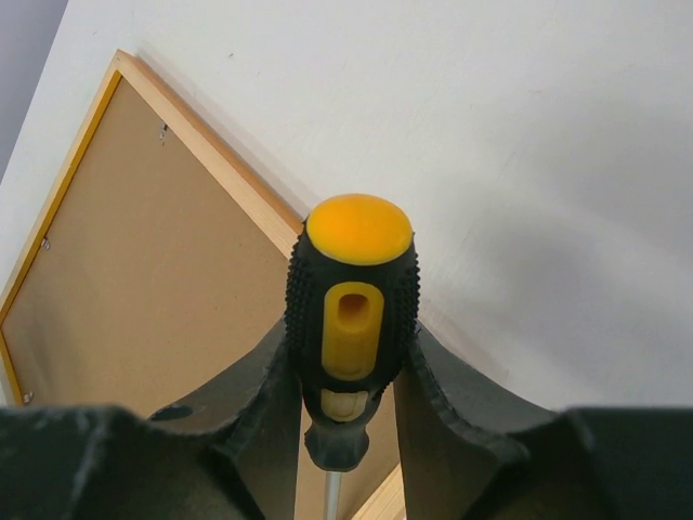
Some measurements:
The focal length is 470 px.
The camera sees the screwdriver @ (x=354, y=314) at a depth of 10.5 cm.
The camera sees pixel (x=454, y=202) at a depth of 22.3 cm.
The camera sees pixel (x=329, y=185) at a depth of 27.1 cm.
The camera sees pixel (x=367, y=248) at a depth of 9.6 cm.
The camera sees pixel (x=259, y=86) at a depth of 32.2 cm.
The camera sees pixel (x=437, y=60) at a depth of 24.0 cm.
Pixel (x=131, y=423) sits 3.4 cm from the camera.
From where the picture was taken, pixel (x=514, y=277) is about 20.1 cm away.
